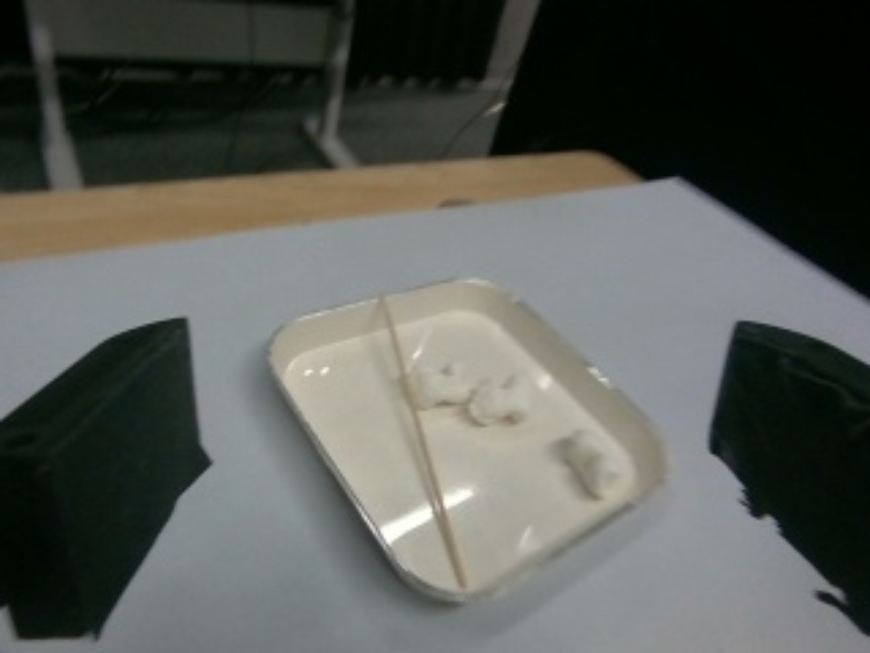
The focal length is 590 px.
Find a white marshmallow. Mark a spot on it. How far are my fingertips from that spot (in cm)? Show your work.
Where the fingertips would meet: pixel (450, 366), depth ≈ 11.4 cm
White marshmallow: pixel (501, 401), depth ≈ 27.8 cm
Ahead = object depth - fingertip depth = 27.8 - 11.4 = 16.4 cm
Right of the fingertips ≈ 3.8 cm
Down from the fingertips ≈ 2.7 cm
Distance = √(ahead² + right² + down²) = √(16.4² + 3.8² + 2.7²) = 17.0 cm
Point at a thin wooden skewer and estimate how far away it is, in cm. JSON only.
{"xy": [398, 349], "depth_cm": 30.4}
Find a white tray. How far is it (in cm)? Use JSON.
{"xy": [520, 507], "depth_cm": 25.0}
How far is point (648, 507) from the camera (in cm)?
26.6
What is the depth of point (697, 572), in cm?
24.6
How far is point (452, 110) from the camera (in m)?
2.24
